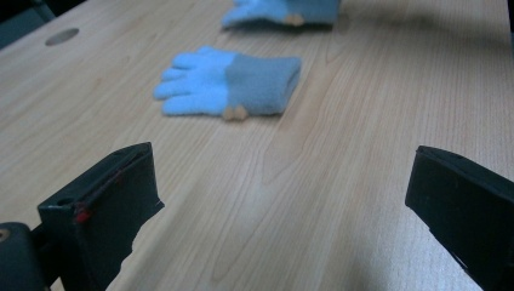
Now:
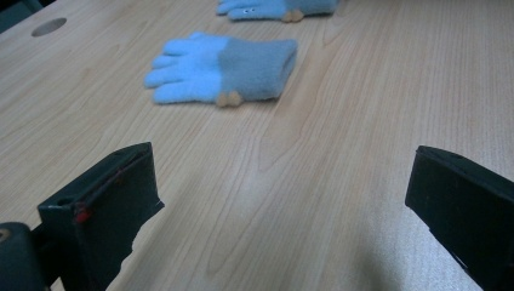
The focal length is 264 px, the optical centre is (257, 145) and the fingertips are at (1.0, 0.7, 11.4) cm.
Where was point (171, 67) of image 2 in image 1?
[180, 80]
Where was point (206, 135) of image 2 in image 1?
[213, 147]
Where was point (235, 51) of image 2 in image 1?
[242, 67]
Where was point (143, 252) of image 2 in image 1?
[150, 259]
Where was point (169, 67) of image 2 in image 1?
[177, 80]
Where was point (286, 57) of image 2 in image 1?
[291, 74]
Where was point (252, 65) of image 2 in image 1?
[258, 81]
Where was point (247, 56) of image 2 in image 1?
[253, 72]
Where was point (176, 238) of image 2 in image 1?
[182, 245]
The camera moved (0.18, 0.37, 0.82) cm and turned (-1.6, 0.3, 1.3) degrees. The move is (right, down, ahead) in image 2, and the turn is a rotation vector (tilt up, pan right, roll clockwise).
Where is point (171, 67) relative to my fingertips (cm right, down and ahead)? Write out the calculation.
In image 1: (180, 80)
Lens distortion: small
Without the rotation = (180, 80) rotated by (1.6, -0.3, -1.3) degrees = (176, 74)
Shift in y = 74 - 67 = 7 px, too small to triangulate
Depth ≈ 22.2 cm
Right of the camera = (x - centre x) * depth / focal length = (171 - 257) * 22.2 / 264 = -7.2 cm
Down from the camera = (y - centre y) * depth / focal length = (67 - 145) * 22.2 / 264 = -6.6 cm
From the fingertips = (right, down, depth) - fingertips = (-7.2, -6.6, 22.2) - (1.0, 0.7, 11.4) = (-8.2, -7.3, 10.8) cm
Between the fingers? no
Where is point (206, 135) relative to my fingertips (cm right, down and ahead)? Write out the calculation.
In image 1: (213, 147)
Lens distortion: small
Without the rotation = (213, 147) rotated by (1.6, -0.3, -1.3) degrees = (212, 141)
Shift in x = 212 - 206 = 6 px, too small to triangulate
Depth ≈ 17.8 cm
Right of the camera = (x - centre x) * depth / focal length = (206 - 257) * 17.8 / 264 = -3.4 cm
Down from the camera = (y - centre y) * depth / focal length = (135 - 145) * 17.8 / 264 = -0.7 cm
From the fingertips = (right, down, depth) - fingertips = (-3.4, -0.7, 17.8) - (1.0, 0.7, 11.4) = (-4.4, -1.4, 6.4) cm
Between the fingers? no
